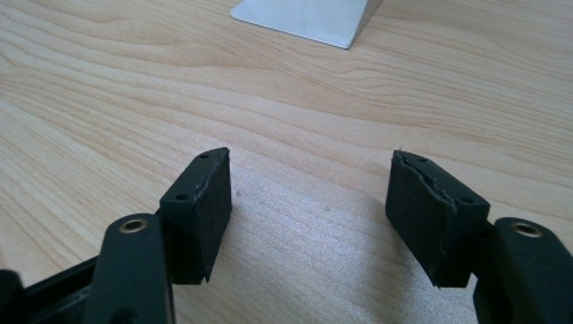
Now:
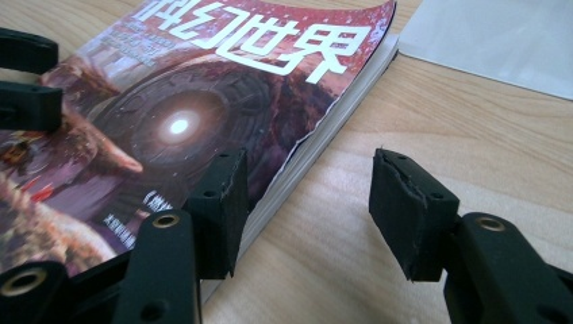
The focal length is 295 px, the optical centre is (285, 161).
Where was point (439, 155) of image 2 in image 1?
[242, 80]
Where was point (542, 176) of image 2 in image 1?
[313, 91]
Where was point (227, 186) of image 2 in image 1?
on the gripper
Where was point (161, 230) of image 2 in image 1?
on the gripper
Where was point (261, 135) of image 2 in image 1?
moved
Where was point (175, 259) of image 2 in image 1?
on the gripper
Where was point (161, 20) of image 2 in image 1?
out of view
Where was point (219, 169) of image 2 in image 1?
on the gripper
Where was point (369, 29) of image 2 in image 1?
out of view
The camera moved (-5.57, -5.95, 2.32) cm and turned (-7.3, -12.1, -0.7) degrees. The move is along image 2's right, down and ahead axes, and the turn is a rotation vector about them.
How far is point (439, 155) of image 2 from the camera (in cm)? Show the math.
Match in image 1: (242, 80)
Lens distortion: small
Corrected for the turn = (242, 80) rotated by (7.3, 12.1, 0.7) degrees = (305, 38)
Shift in x = 305 - 439 = -134 px
Pixels from centre = 305 - 285 = 20 px
Depth = (focal length * move right - pixels from centre * move ahead) / shift = (295 * (-5.57) - 20 * 2.32) / (-134) = (-1643.15 - 46.4) / (-134) = -1689.55 / (-134) = 12.6 cm
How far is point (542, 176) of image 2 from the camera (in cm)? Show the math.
Match in image 1: (313, 91)
Lens distortion: small
Corrected for the turn = (313, 91) rotated by (7.3, 12.1, 0.7) degrees = (382, 46)
Shift in x = 382 - 542 = -160 px
Pixels from centre = 382 - 285 = 97 px
Depth = (focal length * move right - pixels from centre * move ahead) / shift = (295 * (-5.57) - 97 * 2.32) / (-160) = (-1643.15 - 225.04) / (-160) = -1868.19 / (-160) = 11.7 cm
